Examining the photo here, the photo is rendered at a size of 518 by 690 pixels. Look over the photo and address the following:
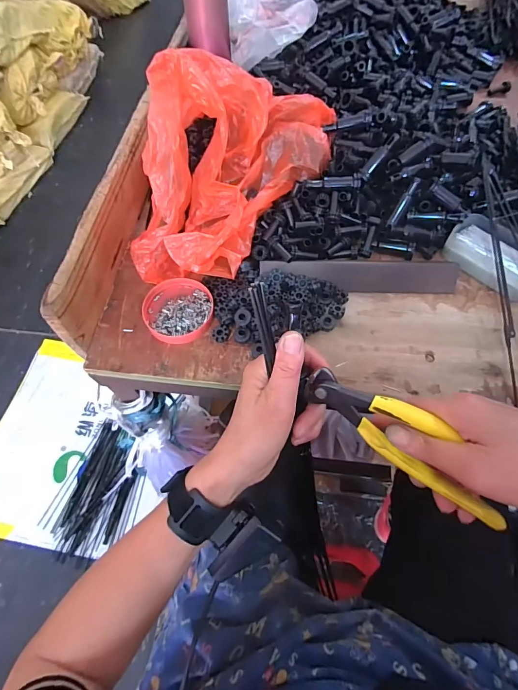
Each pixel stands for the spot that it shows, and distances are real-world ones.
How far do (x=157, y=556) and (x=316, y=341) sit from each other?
0.842ft

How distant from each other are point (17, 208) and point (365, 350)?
5.880 feet

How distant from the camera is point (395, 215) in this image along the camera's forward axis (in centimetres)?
45.4

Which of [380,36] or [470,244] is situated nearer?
[470,244]

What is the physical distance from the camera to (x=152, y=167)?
382mm

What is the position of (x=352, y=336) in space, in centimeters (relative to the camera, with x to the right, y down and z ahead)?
(11.1, -1.1, 42.7)

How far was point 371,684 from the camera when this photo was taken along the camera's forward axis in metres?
0.359

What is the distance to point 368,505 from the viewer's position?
3.482 ft

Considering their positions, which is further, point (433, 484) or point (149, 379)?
point (149, 379)

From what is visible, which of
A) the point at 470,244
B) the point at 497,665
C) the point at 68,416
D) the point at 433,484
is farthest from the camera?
the point at 68,416

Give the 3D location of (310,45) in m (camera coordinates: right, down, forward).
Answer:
(0.087, -0.504, 0.593)

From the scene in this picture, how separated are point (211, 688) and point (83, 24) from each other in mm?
2594

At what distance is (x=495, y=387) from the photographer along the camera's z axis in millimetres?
394

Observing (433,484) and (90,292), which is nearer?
(433,484)

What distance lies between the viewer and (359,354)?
0.415 m

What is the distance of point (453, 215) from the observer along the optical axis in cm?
44.3

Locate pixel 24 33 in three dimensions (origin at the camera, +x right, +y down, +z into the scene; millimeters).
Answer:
(-992, -1321, 1503)

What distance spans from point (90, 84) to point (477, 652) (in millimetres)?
2680

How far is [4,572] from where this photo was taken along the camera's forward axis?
99.1 cm

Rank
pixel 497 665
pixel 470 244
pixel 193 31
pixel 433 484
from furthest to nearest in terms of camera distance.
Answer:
pixel 193 31
pixel 470 244
pixel 497 665
pixel 433 484

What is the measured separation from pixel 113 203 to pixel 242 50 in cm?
34.6

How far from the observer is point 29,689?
254 millimetres

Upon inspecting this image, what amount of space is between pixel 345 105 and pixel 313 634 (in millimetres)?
656
